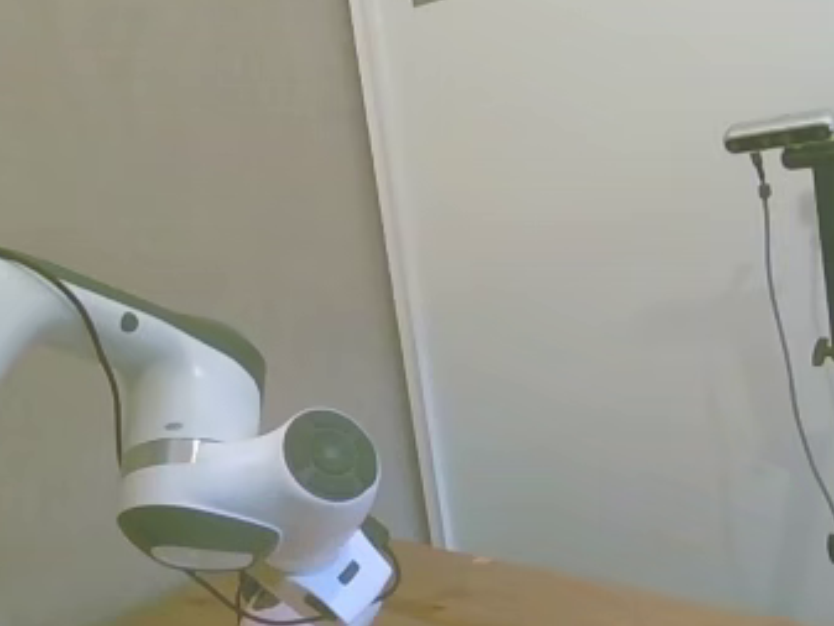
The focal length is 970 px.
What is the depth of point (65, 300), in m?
0.602
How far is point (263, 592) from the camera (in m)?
0.891
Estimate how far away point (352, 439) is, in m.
0.674
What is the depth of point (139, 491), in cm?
65.0
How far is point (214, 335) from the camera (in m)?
0.704
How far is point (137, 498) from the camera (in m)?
0.649
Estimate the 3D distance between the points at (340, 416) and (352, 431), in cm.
1.4
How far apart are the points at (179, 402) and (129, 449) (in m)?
0.047
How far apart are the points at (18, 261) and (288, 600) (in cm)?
38.1
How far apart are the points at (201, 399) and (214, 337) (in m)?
0.051
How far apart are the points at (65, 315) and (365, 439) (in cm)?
20.9
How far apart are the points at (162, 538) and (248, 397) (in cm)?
12.1
